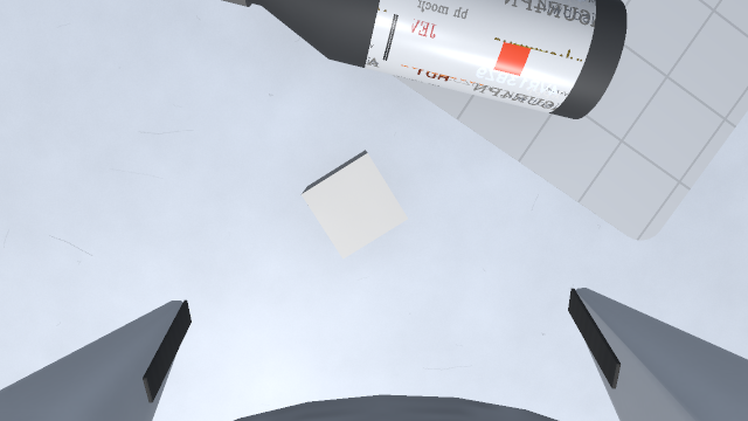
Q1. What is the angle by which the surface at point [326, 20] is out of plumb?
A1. 48 deg

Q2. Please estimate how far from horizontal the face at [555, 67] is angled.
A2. 25 deg

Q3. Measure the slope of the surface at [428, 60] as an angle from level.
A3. 48 deg

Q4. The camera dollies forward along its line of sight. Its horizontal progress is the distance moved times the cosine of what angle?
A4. 81 deg

